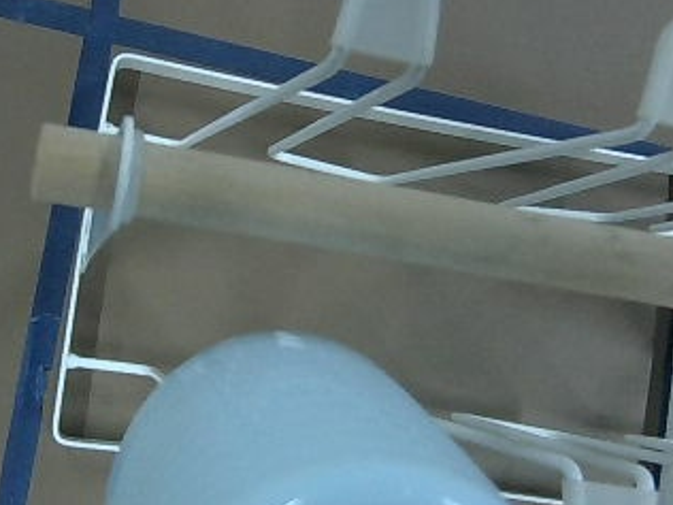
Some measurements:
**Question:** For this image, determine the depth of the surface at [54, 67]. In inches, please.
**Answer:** 13.0 inches

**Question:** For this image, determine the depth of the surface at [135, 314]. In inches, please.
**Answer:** 13.1 inches

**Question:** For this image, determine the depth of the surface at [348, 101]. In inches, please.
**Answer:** 14.0 inches

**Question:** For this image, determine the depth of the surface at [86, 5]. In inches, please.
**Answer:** 13.2 inches

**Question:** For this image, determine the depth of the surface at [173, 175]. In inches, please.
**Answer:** 6.6 inches

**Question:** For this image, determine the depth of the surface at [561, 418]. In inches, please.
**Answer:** 14.6 inches

